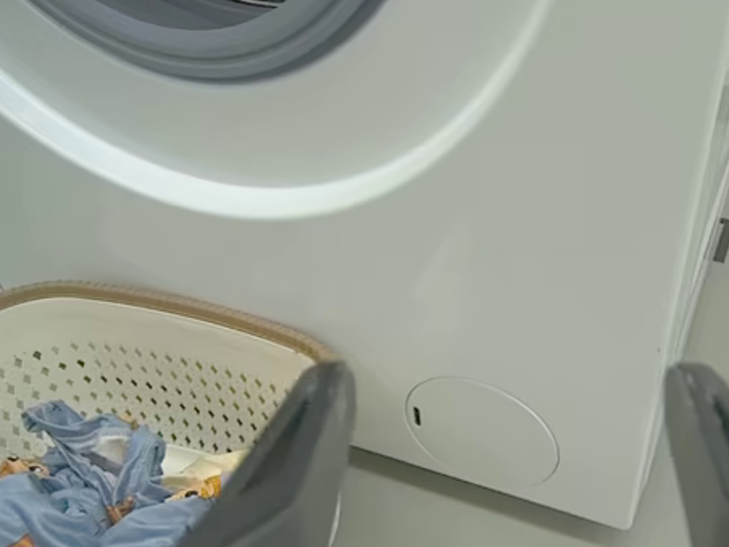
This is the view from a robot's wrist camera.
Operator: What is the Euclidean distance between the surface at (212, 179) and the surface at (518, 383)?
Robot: Straight line: 0.215 meters.
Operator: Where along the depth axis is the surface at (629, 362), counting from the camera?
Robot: Close to 0.408 meters.
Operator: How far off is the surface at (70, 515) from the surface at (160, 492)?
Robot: My estimate is 0.050 meters.
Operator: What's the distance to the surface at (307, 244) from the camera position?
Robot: The depth is 0.460 meters.
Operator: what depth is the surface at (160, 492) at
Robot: Somewhere near 0.482 meters.
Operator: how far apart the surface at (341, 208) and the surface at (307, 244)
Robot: roughly 0.039 meters
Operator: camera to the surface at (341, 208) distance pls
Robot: Estimated at 0.432 meters.
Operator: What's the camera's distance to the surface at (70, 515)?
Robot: Looks like 0.467 meters.
